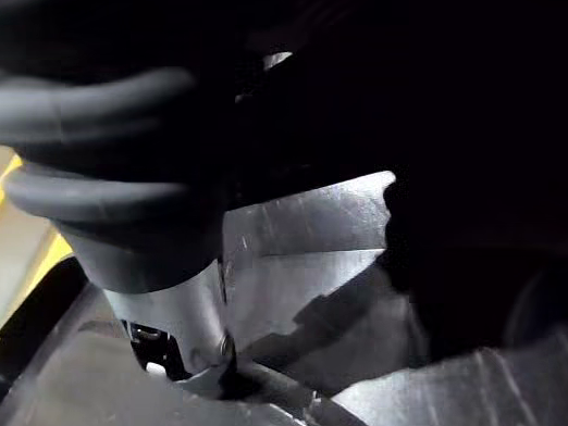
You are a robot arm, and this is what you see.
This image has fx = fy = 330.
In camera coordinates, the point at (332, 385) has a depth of 9 centimeters.
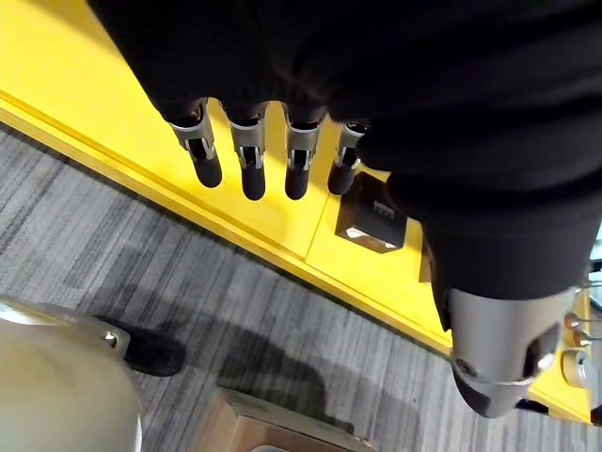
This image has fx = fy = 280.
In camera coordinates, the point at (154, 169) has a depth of 37 centimeters.
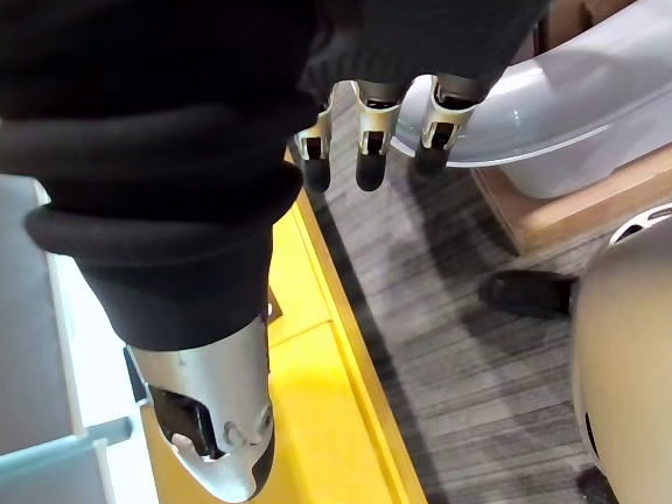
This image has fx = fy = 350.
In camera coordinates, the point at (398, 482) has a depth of 43 centimeters.
